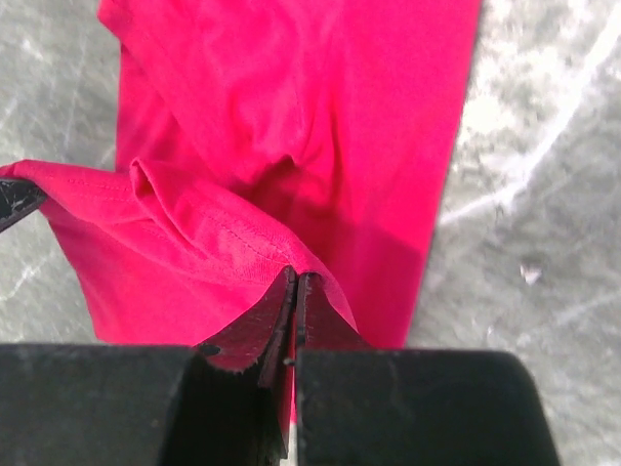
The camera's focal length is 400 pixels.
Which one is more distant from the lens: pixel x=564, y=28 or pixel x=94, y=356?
pixel x=564, y=28
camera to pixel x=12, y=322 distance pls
387 mm
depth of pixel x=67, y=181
213 mm
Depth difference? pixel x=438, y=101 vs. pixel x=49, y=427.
161 mm
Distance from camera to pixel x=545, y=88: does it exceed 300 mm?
nope
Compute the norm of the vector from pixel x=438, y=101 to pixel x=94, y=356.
192 mm
